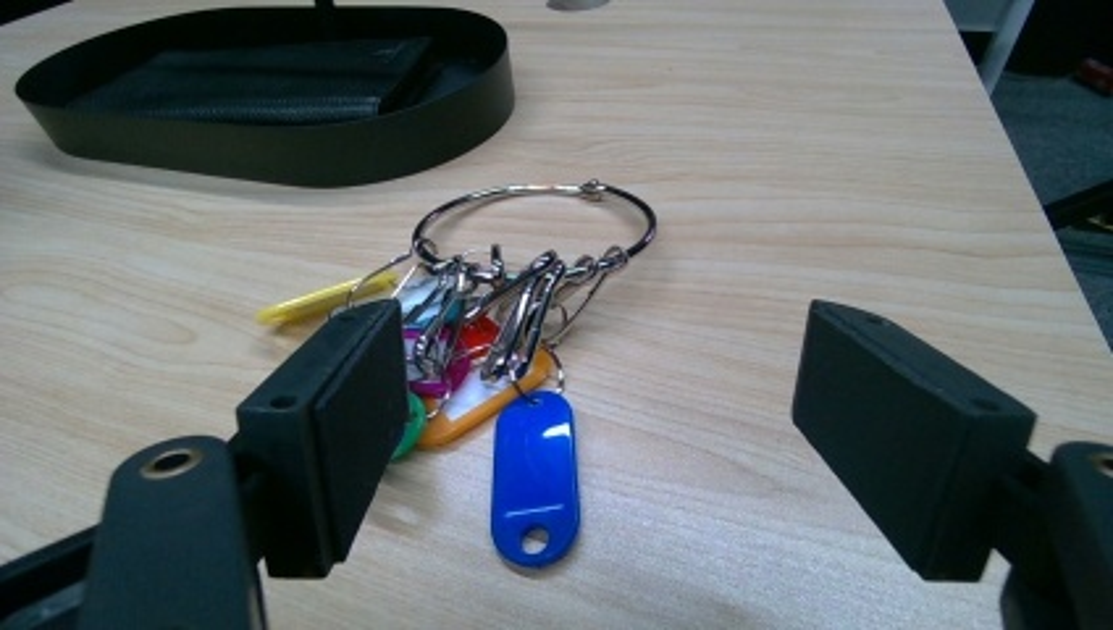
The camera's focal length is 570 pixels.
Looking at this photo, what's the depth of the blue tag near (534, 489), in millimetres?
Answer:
About 138 mm
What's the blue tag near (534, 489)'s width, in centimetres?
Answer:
About 2.0 cm
